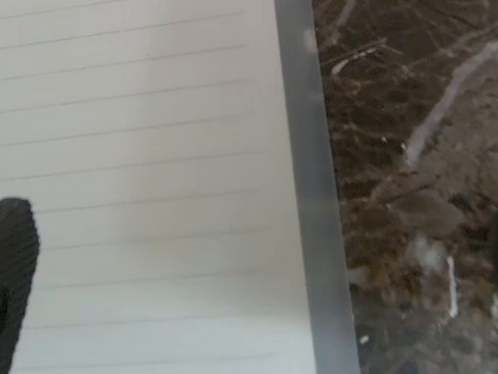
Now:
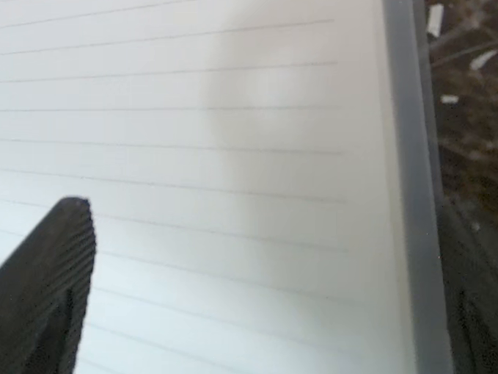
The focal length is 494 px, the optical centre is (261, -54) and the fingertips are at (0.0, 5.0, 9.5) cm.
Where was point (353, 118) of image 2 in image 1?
[262, 123]
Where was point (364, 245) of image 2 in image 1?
[272, 222]
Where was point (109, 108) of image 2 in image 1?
[4, 143]
